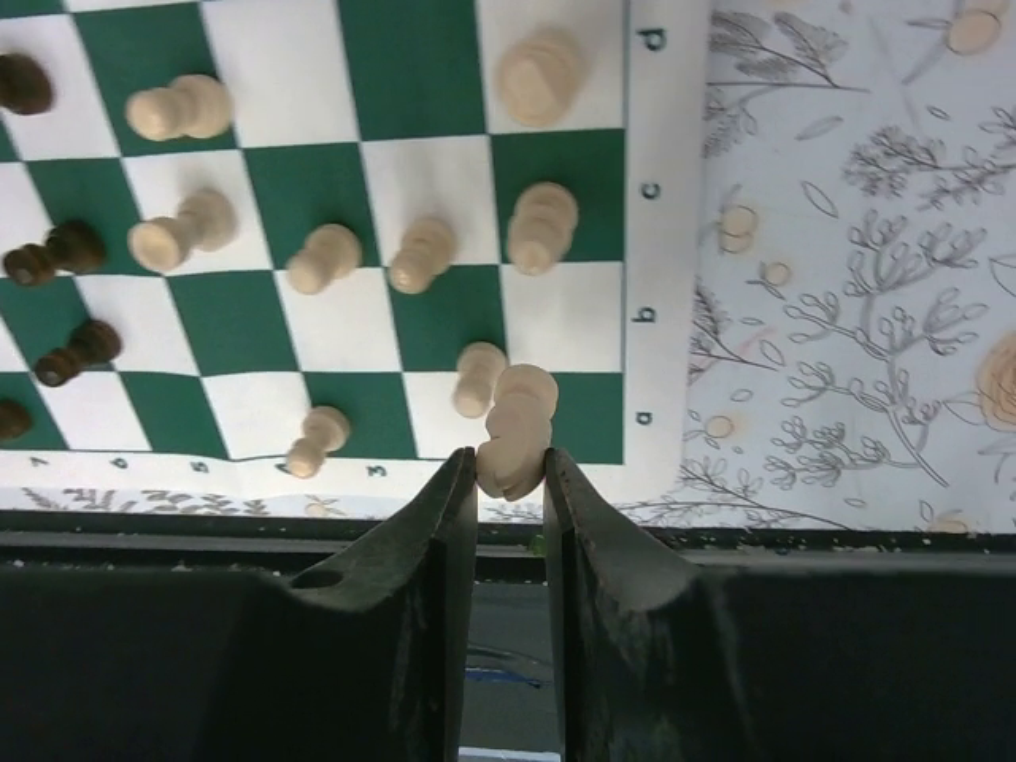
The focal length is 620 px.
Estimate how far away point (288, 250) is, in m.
0.194
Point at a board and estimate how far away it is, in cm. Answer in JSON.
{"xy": [372, 126], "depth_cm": 17.2}
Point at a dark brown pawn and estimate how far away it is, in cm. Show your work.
Location: (26, 91)
Opposite edges: (26, 56), (26, 115)
Span in the image = 115 - 56 = 59 px
True span ≈ 1.6 cm
Distance = focal length * true span / span in the image = 620 * 1.6 / 59 = 16.8 cm
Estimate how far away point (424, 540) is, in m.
0.092
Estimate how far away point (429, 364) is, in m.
0.209
